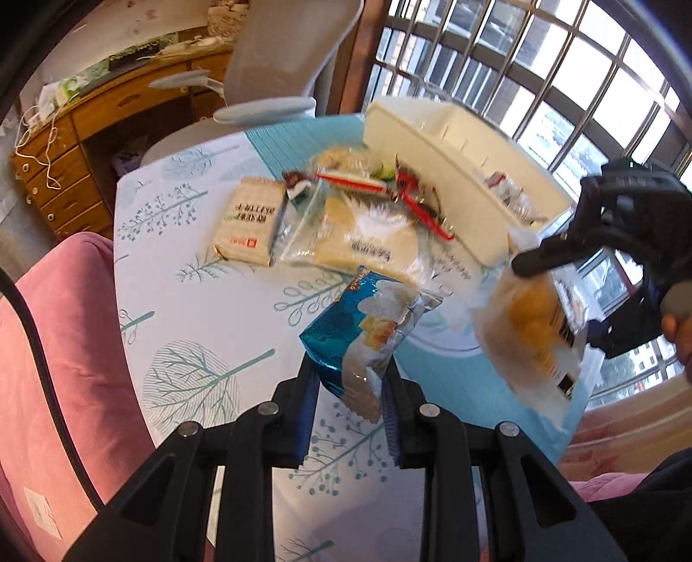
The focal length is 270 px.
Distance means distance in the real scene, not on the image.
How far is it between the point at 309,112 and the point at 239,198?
353 millimetres

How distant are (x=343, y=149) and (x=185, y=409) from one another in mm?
341

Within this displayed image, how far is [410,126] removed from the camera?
11.48 inches

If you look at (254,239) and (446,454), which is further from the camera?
(254,239)

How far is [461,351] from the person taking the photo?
24.4 centimetres

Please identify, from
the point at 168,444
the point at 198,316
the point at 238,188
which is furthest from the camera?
the point at 238,188

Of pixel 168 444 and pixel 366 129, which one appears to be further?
pixel 366 129

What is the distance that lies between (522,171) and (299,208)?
40.9 centimetres

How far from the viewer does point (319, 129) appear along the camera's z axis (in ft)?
1.32

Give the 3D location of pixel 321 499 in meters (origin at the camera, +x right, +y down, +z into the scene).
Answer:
(-0.017, 0.159, 0.160)

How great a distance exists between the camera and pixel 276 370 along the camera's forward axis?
0.21 metres

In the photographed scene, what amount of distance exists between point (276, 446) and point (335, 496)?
0.15 metres

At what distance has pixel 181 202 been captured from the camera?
0.28m

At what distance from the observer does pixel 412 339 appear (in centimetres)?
24.1

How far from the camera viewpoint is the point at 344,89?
2.510 feet

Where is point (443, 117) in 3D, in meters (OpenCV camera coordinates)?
(0.208, -0.367, 0.439)

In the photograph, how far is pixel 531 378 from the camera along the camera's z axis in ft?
0.42

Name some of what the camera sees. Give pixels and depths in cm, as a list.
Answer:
- white bin (454,172): 27.1 cm
- beige cracker pack (251,220): 25.9 cm
- grey office chair (277,78): 54.6 cm
- round table (203,311): 21.8 cm
